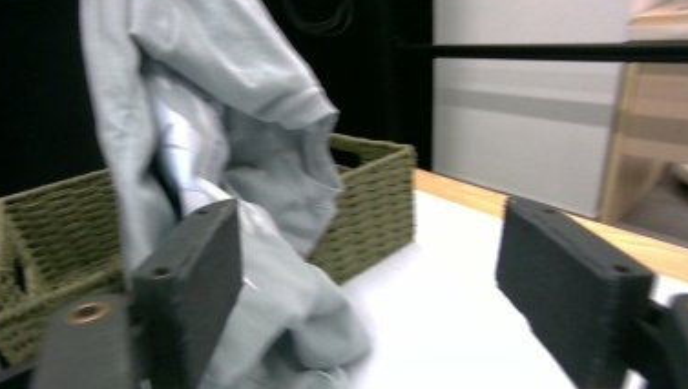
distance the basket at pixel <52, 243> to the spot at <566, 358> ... 54.9 cm
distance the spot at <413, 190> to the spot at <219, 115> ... 24.2 cm
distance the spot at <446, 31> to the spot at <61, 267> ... 148.2 cm
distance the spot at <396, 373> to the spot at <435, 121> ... 156.1 cm
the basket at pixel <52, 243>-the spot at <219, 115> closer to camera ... the spot at <219, 115>
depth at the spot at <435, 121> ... 175.7 cm
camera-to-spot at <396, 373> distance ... 30.9 cm
